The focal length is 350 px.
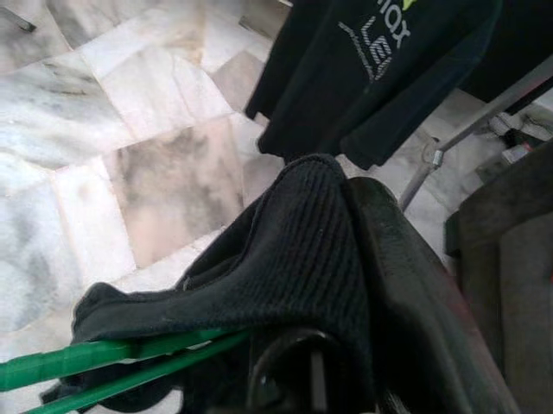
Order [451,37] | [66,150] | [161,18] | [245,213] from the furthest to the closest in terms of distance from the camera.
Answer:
1. [161,18]
2. [66,150]
3. [451,37]
4. [245,213]

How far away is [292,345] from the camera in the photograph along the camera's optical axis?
69mm

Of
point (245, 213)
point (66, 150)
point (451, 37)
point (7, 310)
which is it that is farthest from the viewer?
point (66, 150)

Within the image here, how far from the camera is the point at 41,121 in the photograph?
2.787 ft

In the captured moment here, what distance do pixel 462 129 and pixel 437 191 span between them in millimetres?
515

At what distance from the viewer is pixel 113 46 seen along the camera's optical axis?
101.0cm

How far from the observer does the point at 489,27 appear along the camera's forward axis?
377 millimetres

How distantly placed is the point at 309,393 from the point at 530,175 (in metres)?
0.990

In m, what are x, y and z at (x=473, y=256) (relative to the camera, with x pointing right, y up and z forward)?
(0.521, -0.151, 0.919)

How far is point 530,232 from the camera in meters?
0.766

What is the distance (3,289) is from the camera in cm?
67.7

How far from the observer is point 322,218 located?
0.068 meters

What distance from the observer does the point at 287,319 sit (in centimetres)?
7.0

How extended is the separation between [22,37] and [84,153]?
39.0 centimetres

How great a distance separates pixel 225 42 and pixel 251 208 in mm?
1206

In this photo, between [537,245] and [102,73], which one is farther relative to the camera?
[102,73]

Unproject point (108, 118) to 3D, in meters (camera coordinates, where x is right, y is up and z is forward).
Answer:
(-0.436, 0.211, 0.906)

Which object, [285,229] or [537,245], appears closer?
[285,229]

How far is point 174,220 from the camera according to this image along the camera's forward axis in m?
0.842

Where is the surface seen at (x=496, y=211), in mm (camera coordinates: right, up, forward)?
(569, -32, 898)

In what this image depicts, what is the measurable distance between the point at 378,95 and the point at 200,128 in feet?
1.967

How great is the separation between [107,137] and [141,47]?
1.108ft

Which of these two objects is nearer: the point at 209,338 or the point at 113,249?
the point at 209,338
